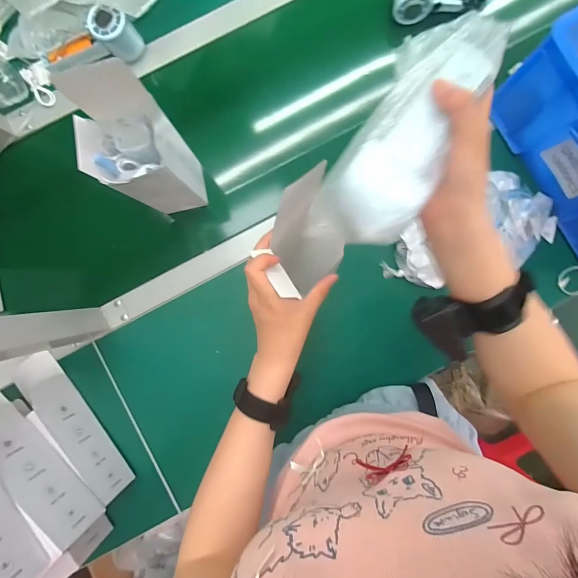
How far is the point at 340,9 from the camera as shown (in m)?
0.83

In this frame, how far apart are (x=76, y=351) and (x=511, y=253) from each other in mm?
684

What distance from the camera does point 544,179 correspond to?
48.9cm

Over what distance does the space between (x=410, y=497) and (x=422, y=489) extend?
0.01 metres

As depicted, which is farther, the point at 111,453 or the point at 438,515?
the point at 111,453

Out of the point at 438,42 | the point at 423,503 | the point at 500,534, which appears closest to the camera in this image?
the point at 500,534

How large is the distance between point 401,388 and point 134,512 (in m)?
0.45

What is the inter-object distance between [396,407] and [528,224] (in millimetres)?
338

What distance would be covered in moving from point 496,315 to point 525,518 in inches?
6.09

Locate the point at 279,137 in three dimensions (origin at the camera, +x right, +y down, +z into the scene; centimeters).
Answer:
(-2.8, -46.0, 98.4)

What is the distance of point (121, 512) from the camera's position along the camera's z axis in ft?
1.78

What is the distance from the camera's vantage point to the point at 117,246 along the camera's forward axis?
2.403 ft

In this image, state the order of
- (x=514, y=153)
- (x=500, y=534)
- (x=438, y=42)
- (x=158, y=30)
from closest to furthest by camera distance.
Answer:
1. (x=500, y=534)
2. (x=438, y=42)
3. (x=514, y=153)
4. (x=158, y=30)

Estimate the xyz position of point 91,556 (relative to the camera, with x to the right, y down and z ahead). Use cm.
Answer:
(-27.4, 37.1, 49.9)

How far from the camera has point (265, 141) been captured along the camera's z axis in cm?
101.0

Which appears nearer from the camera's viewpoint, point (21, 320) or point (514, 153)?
point (21, 320)

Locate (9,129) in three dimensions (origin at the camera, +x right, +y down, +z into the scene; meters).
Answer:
(-0.441, -0.254, 0.534)

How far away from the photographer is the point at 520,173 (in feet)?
1.71

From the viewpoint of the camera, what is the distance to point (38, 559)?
0.38 metres

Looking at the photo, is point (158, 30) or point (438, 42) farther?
point (158, 30)

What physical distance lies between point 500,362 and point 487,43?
0.881 feet

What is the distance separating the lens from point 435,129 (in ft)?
0.77

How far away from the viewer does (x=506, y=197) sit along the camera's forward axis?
0.48 m
